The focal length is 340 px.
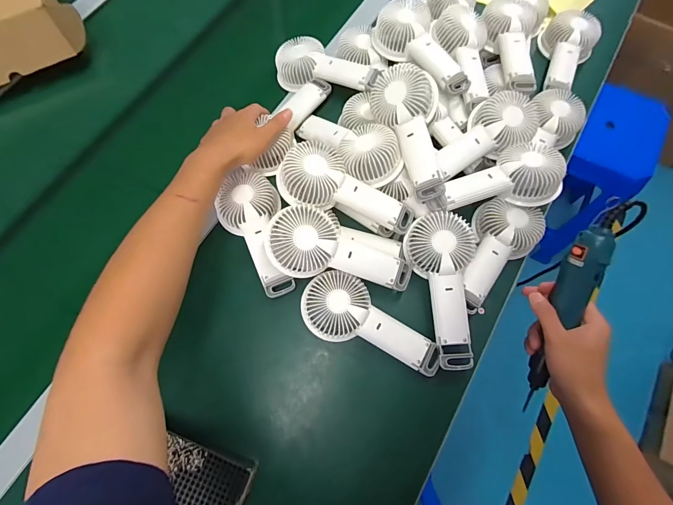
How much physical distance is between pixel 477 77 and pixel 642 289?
168.7 centimetres

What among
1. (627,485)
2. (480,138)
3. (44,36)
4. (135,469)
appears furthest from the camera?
(44,36)

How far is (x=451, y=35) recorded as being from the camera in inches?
19.72

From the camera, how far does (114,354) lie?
246mm

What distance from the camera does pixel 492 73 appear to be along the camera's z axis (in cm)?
51.1

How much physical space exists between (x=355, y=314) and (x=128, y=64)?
0.638 meters

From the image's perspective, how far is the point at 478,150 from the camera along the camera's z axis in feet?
1.485

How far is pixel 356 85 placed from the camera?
507mm

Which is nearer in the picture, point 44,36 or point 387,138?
point 387,138

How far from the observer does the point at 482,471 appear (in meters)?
0.952

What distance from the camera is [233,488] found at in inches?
14.10

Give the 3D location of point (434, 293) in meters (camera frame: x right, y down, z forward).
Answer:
(0.119, 0.050, 0.410)

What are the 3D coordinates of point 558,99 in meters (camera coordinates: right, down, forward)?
(0.328, -0.225, 0.496)

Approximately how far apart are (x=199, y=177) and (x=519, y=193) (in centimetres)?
39.0

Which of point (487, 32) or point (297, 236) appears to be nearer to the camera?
point (297, 236)

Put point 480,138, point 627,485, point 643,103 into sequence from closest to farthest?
point 627,485
point 480,138
point 643,103

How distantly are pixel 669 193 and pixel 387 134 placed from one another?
5.357 ft

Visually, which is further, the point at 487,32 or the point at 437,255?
the point at 487,32

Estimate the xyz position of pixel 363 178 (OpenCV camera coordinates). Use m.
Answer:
(0.036, -0.097, 0.439)

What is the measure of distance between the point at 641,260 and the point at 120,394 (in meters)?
2.051

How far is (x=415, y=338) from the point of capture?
0.402m

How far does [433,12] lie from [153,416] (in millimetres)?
684

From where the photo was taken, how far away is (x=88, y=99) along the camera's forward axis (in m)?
0.607
